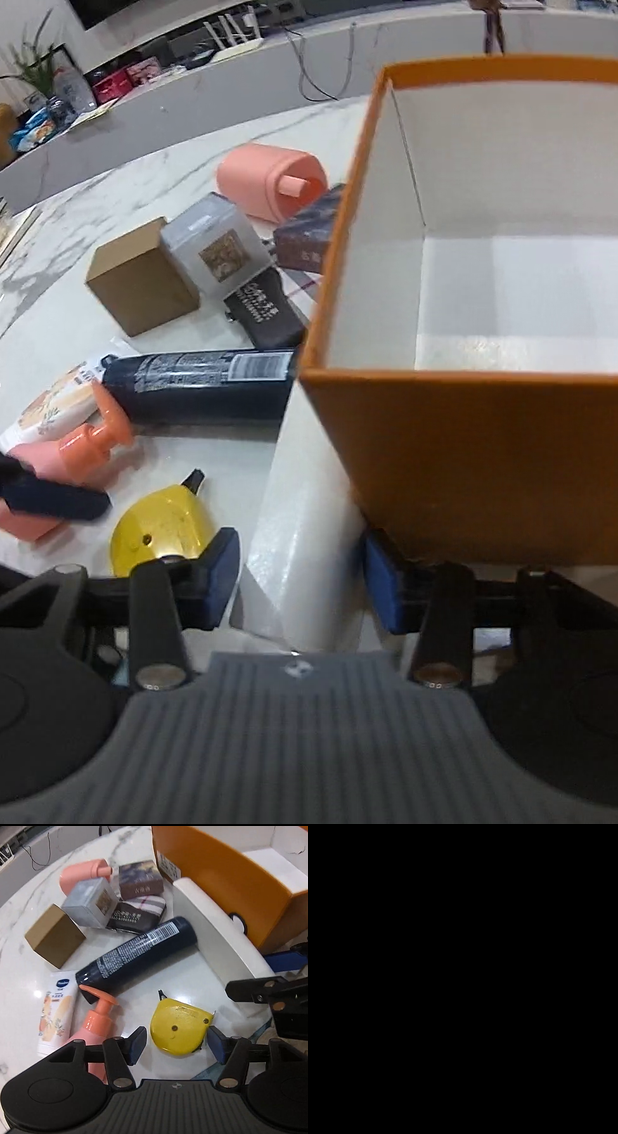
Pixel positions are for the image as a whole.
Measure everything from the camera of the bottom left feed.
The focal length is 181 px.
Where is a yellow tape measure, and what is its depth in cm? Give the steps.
Location: (179, 1031)
Opposite edges: (166, 1052), (186, 1004)
Apparent span = √((186 − 166)² + (1052 − 1004)²) = 52 px
True span ≈ 4.8 cm
Distance = focal length × true span / apparent span = 181 × 4.8 / 52 = 16.7 cm
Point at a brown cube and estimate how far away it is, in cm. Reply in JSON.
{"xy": [55, 936], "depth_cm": 17.2}
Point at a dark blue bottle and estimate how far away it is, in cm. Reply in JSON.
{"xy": [137, 956], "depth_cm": 17.4}
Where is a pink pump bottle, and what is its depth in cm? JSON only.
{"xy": [98, 1022], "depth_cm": 15.5}
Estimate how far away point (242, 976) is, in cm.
14.8
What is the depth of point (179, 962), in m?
0.202
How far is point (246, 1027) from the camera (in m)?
0.175
